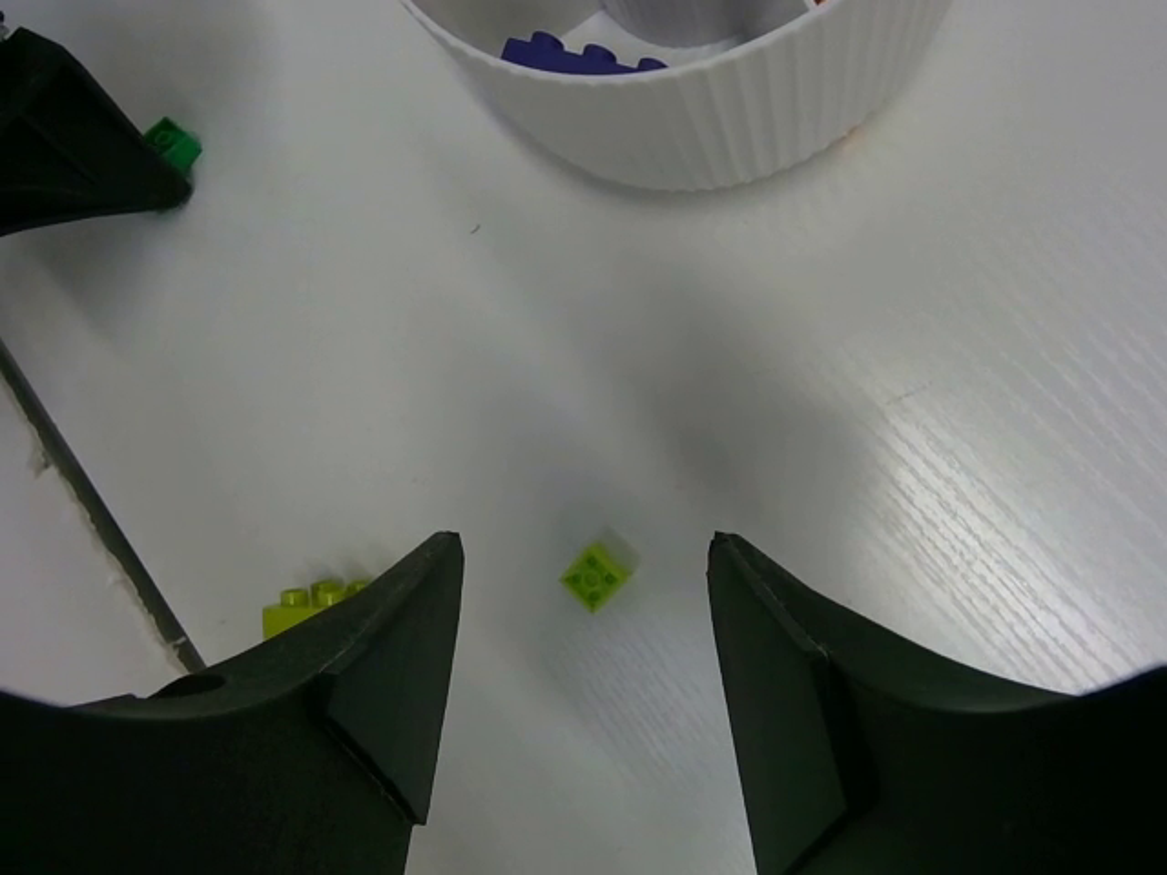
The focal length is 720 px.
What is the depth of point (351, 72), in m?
0.271
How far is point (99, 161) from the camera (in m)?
0.253
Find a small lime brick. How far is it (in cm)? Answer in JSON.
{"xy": [595, 576], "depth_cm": 23.1}
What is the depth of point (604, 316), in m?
0.241
